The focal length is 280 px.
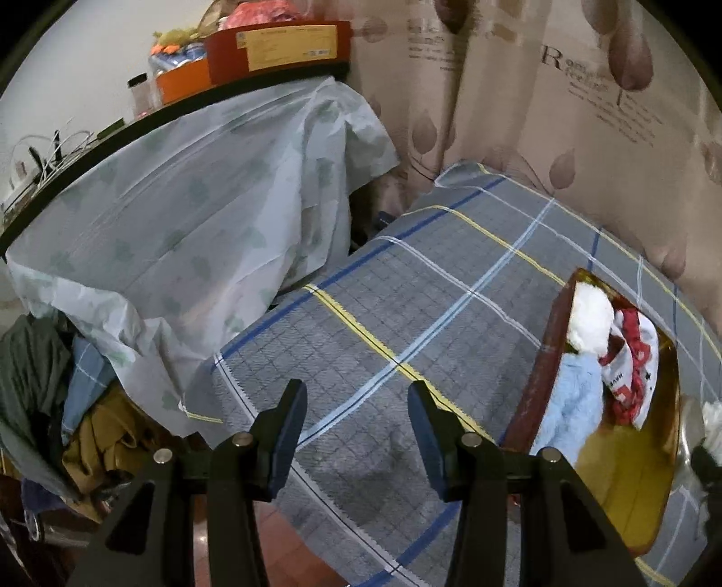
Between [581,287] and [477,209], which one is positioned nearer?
[581,287]

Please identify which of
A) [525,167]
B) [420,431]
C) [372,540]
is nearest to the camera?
[420,431]

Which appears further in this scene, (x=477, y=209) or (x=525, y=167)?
(x=525, y=167)

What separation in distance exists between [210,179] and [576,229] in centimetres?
67.9

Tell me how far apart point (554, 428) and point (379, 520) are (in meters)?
0.13

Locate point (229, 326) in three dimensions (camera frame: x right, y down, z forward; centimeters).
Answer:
(-31.1, 3.7, 63.0)

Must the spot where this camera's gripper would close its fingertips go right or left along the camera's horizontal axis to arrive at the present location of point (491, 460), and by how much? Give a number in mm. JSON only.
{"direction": "right", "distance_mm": 39}

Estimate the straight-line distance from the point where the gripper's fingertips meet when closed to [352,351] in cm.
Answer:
8.5

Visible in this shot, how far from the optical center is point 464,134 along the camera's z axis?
39.2cm

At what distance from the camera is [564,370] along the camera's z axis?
16.0 centimetres

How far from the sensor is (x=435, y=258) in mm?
280

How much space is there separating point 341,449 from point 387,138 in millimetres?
683

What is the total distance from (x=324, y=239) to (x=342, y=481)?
2.256 ft

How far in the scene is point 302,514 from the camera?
0.451ft

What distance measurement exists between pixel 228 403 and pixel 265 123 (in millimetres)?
549

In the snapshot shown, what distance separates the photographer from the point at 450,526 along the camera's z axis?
0.13 meters

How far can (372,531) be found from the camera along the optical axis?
126mm

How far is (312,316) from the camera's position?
236 millimetres

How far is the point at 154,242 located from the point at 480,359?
0.59 m

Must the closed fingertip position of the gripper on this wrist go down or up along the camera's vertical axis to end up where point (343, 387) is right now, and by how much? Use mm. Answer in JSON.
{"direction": "down", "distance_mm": 21}

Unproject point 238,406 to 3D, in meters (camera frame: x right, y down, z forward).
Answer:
(-0.088, 0.071, 0.186)

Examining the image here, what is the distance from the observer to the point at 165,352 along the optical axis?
0.54 metres

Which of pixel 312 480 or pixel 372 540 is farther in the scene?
pixel 312 480

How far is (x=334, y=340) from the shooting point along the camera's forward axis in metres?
0.22

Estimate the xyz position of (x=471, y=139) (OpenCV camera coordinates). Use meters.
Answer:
(0.208, -0.311, 0.402)

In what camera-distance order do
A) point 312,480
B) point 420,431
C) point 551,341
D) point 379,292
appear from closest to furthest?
1. point 420,431
2. point 312,480
3. point 551,341
4. point 379,292

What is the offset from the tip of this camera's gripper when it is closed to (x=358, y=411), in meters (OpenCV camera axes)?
(0.002, 0.035, 0.054)
